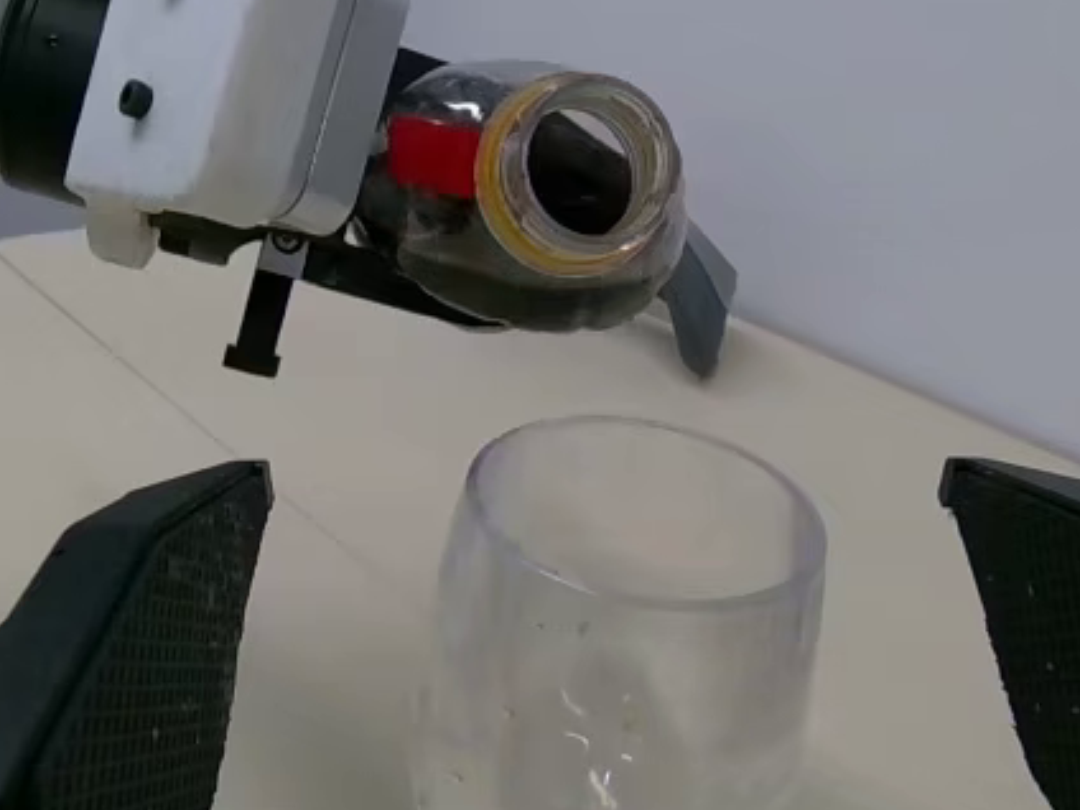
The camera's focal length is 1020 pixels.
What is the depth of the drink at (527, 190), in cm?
16.6
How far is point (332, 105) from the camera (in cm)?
15.7
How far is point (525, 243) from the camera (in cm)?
15.5
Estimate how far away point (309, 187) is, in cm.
15.9
